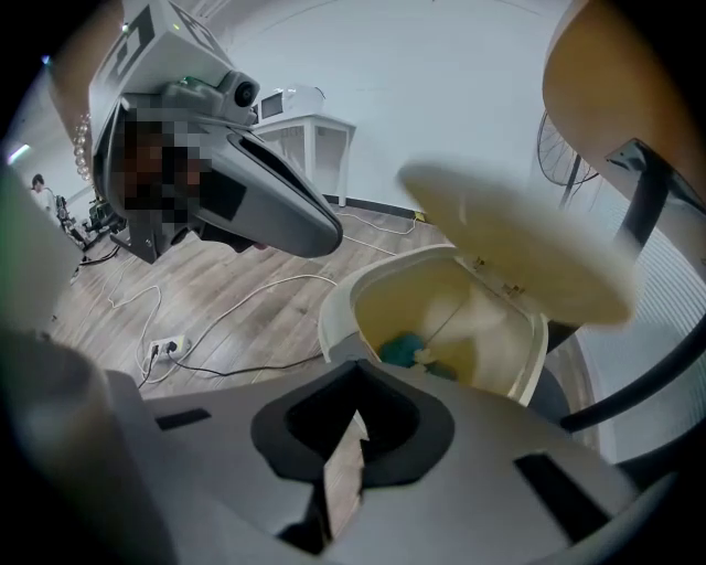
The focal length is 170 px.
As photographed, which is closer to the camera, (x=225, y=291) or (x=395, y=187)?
(x=225, y=291)

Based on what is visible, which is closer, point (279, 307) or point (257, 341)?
point (257, 341)

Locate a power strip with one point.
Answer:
[164,350]

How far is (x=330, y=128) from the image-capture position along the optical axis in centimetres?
100.4

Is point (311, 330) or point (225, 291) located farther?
point (225, 291)

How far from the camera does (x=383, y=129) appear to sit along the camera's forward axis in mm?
1131

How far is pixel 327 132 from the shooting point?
1.245m

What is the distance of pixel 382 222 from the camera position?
1396mm

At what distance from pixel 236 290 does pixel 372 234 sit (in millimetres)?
946

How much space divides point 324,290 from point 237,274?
20.32 inches

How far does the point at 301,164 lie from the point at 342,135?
536 millimetres

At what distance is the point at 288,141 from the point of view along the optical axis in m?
1.272

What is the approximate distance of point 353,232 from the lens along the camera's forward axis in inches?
48.24

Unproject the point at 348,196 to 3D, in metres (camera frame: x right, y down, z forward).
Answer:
(-0.067, -0.889, 1.643)

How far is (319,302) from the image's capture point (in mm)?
701

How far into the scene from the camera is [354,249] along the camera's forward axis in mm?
1028

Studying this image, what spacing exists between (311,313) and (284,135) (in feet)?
5.122

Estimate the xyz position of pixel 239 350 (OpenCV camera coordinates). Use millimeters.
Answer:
(-413, 249, 509)

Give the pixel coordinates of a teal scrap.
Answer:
(407, 350)
